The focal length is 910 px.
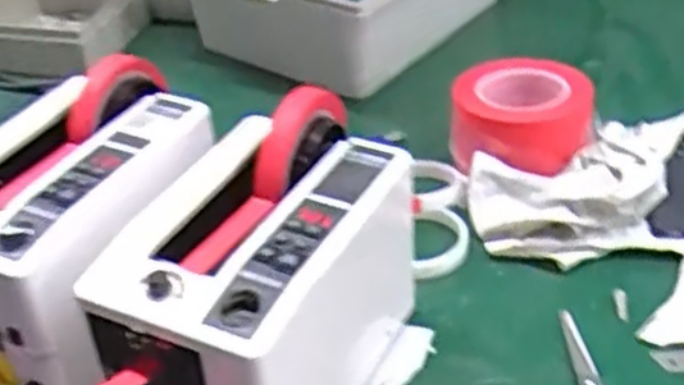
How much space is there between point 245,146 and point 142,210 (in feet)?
0.296

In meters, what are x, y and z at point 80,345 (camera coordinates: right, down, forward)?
(-0.164, 0.096, 0.571)

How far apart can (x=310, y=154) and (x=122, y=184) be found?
0.128 meters

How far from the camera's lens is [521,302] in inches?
27.61

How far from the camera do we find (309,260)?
538mm

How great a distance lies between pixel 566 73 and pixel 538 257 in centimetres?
19.2

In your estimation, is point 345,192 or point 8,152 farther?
point 8,152

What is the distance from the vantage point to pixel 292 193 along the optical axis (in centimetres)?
59.2

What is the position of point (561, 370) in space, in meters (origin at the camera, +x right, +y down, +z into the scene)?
(0.154, 0.125, 0.640)

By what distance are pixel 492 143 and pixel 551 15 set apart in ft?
1.193

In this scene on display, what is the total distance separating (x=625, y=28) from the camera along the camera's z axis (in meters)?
1.124

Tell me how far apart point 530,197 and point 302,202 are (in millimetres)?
245

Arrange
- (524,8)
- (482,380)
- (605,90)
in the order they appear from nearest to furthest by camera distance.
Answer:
(482,380), (605,90), (524,8)

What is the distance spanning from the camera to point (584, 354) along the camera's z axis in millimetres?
651

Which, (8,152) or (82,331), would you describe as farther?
(8,152)

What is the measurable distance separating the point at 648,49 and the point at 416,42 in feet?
0.912

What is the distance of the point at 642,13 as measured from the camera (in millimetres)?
1158

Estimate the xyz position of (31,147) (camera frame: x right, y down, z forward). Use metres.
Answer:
(-0.228, -0.033, 0.666)

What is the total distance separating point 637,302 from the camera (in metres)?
0.686

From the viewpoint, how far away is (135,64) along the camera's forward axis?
0.695 meters

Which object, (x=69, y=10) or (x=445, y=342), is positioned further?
(x=69, y=10)

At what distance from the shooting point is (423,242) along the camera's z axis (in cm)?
77.7

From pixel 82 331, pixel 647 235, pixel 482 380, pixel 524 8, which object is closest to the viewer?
pixel 82 331
